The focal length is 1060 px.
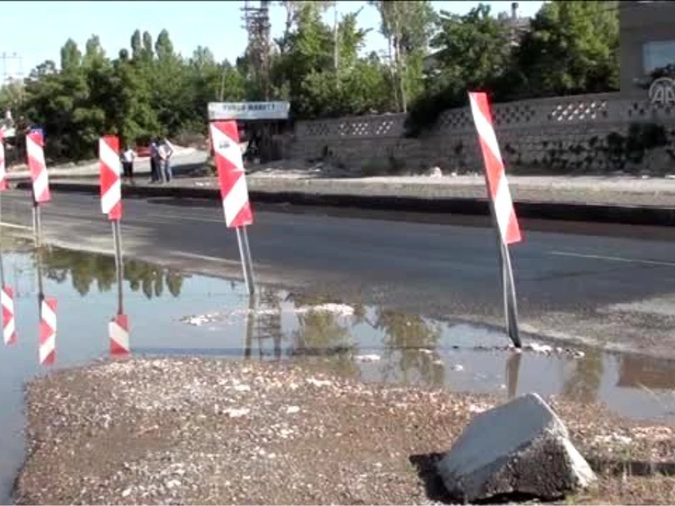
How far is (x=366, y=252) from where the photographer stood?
15.1 meters

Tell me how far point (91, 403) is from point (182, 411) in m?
0.70

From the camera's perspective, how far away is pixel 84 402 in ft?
21.4

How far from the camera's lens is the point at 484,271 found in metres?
12.4

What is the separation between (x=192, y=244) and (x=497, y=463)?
13387 mm

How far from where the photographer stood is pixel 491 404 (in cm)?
626

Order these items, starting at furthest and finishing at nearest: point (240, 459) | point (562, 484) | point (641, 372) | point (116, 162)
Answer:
point (116, 162)
point (641, 372)
point (240, 459)
point (562, 484)

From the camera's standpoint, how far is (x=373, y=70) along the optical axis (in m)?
51.2

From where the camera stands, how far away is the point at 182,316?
33.0 ft

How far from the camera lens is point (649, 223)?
1784cm

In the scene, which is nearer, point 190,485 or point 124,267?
point 190,485

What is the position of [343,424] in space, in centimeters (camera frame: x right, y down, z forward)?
(3, 92, 572)

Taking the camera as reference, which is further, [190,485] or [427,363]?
[427,363]

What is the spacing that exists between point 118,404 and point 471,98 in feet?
11.5

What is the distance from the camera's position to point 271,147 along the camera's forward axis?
159 feet

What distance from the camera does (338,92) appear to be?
47198mm

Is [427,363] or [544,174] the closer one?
[427,363]

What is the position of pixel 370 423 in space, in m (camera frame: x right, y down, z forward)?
(0.18, 0.92, 5.72)

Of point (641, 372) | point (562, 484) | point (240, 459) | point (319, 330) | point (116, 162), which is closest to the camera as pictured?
point (562, 484)

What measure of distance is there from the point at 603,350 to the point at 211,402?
10.6 feet

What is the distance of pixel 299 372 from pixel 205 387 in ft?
2.73

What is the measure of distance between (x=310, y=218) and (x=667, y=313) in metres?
13.4

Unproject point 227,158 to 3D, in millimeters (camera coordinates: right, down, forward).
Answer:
(-1141, -982, 11091)
